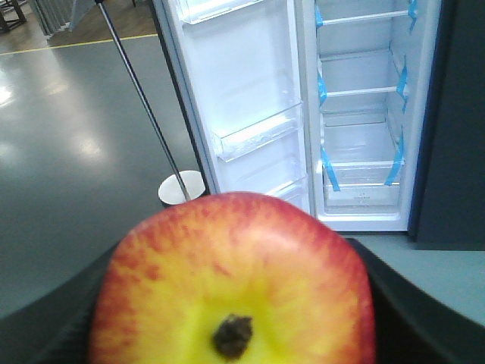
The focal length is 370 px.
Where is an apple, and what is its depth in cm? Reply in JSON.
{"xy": [233, 277], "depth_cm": 8.2}
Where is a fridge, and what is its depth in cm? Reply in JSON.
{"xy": [304, 94], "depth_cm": 110.6}
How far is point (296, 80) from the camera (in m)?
1.058
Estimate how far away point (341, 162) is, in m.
1.489
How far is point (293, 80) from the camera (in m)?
1.058
